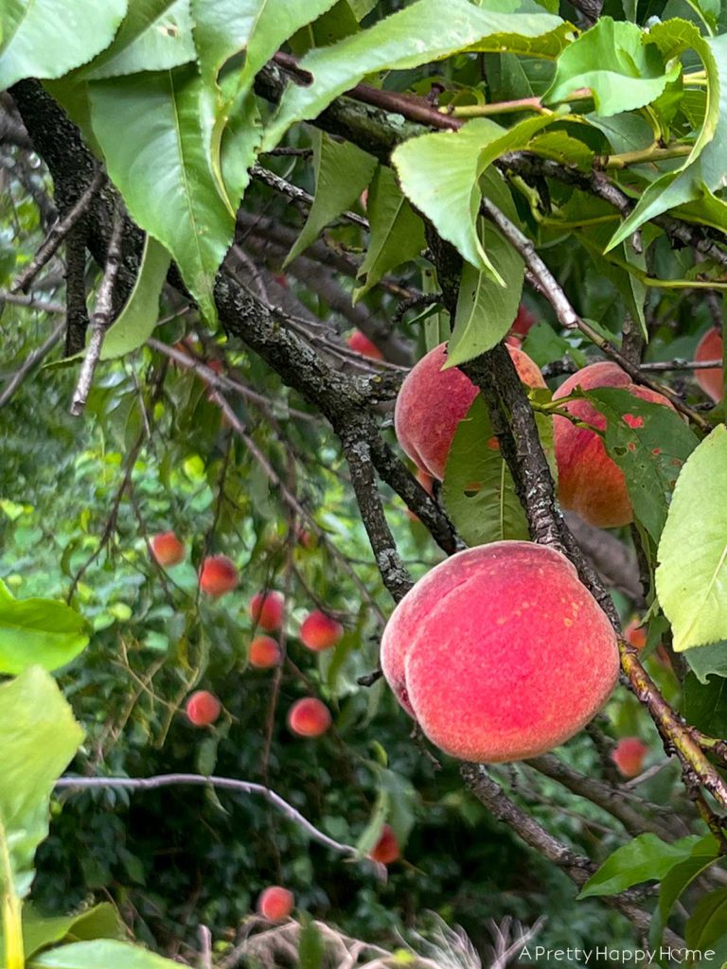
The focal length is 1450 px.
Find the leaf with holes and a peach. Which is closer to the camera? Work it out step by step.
Leaf with holes: at (644, 449), depth ≈ 54.9 cm
Peach: at (499, 652), depth ≈ 48.2 cm
Compare the depths: 48.2 < 54.9
Closer: peach
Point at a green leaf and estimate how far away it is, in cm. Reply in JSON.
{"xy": [166, 169], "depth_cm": 40.8}
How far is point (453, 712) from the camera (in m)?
0.488
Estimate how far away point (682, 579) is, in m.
0.432
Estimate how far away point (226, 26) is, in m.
0.393
